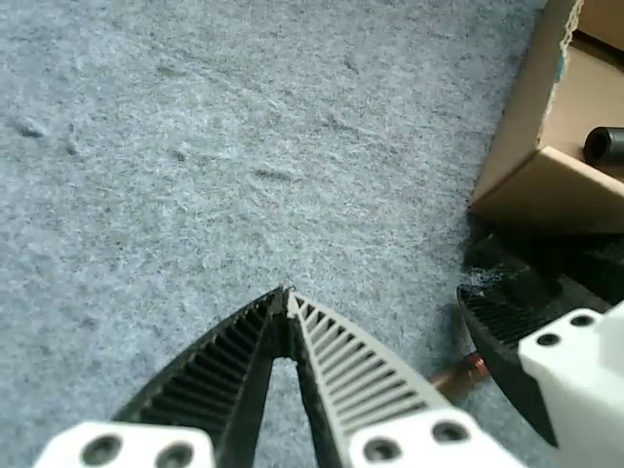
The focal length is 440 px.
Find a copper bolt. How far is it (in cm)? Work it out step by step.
Position in the image: (455, 380)
Edge pixels: (452, 364), (468, 391)
Size in pixels = sqrt((468 - 452)**2 + (391 - 364)**2) = 31 px
Physical size ~ 1.1 cm
Distance = focal length * physical size / size in pixels = 440 * 1.1 / 31 = 15.6 cm
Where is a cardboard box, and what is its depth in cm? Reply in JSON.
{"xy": [536, 185], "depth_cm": 15.7}
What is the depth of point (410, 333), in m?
0.169
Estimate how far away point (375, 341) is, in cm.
10.3
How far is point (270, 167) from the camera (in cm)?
18.6
